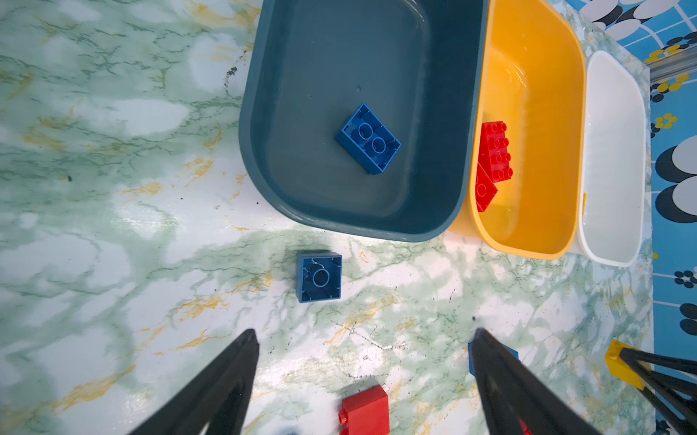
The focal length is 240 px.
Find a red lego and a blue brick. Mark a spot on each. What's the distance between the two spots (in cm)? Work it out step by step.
Red lego: pixel (364, 414), depth ≈ 20.5 cm
Blue brick: pixel (364, 136), depth ≈ 21.1 cm
Difference in the image plane ≈ 22.1 cm
Depth difference = 21.1 - 20.5 = 0.6 cm
Distance = sqrt(difference in the image plane^2 + depth difference^2) = sqrt(22.1^2 + 0.6^2) = 22.1 cm
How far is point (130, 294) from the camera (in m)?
0.156
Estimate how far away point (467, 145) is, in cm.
19.5
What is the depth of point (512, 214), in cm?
30.9
